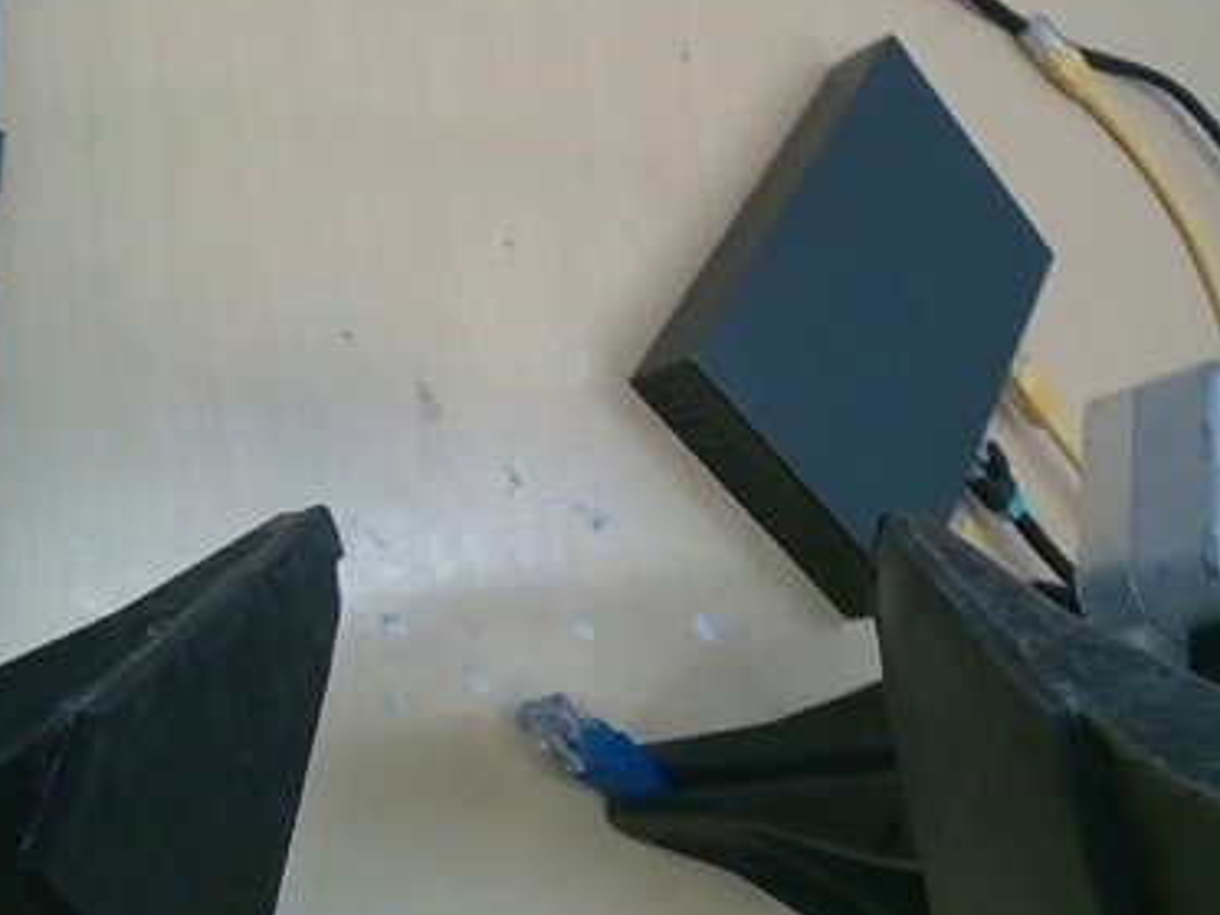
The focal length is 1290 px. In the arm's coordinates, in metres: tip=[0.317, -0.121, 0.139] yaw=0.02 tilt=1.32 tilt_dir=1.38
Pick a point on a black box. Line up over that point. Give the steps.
Black box: pixel (831, 359)
Going straight down, the gripper lands at: (197, 669)
Error right in the image ≈ 0.154 m
Error up in the image ≈ 0.095 m
Image right, in the arm's axes = (cos(yaw), sin(yaw)) = (cos(0.02), sin(0.02)) = (1.000, 0.020)
Image up, in the arm's axes = (-sin(yaw), cos(yaw)) = (-0.020, 1.000)
Move = error right * image right + error up * image up = 0.154 * (1.000, 0.020) + 0.095 * (-0.020, 1.000) = (0.152, 0.098) m
New position = tip + move = (0.317, -0.121) + (0.152, 0.098) = (0.469, -0.023) m
Distance to move = sqrt(0.152^2 + 0.098^2) = 0.181 m
Already lined up (within 0.02 m)? 0.181 >= 0.02, so no
